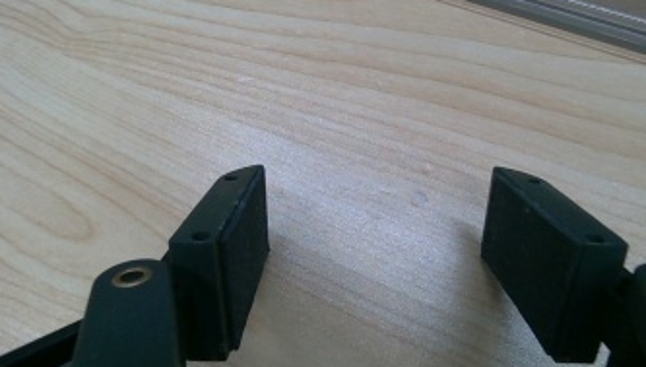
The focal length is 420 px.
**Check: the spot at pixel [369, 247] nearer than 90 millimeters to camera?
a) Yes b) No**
b) No

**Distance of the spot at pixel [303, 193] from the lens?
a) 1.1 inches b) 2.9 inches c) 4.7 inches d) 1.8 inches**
c) 4.7 inches

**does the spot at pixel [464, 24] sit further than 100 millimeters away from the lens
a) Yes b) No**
a) Yes

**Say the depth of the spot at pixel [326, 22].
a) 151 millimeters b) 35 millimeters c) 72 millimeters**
a) 151 millimeters

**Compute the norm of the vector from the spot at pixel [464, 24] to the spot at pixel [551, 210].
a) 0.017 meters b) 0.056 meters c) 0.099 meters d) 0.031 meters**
c) 0.099 meters

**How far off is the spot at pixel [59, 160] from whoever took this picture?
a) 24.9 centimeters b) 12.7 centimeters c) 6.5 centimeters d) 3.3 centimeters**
b) 12.7 centimeters

